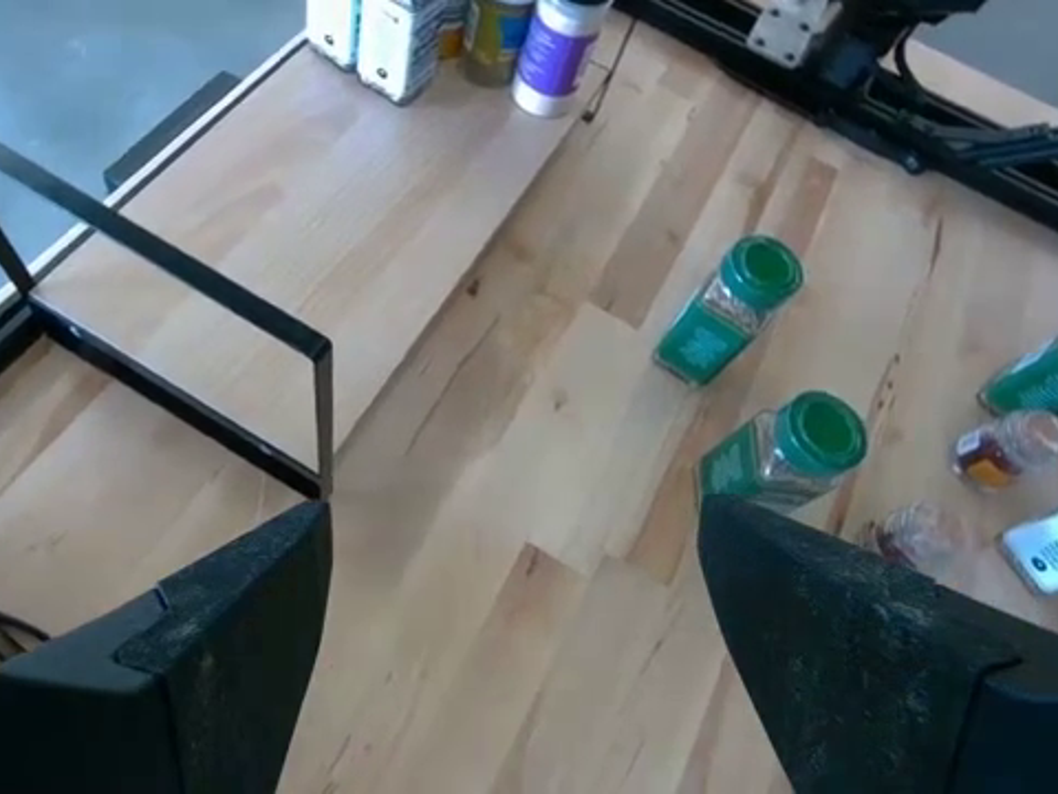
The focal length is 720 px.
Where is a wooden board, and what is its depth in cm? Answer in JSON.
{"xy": [523, 671], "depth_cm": 39.2}
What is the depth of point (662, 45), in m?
0.660
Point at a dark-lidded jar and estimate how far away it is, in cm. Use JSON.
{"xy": [754, 279], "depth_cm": 40.3}
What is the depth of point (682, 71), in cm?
64.8
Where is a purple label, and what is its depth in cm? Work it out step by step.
Location: (554, 51)
Edge pixels: (523, 44), (580, 68)
Apparent size = sqrt((580 - 523)**2 + (68 - 44)**2) = 62 px
Real size ~ 4.2 cm
Depth = focal length * real size / apparent size = 720 * 4.2 / 62 = 48.8 cm
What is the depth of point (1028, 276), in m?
0.600
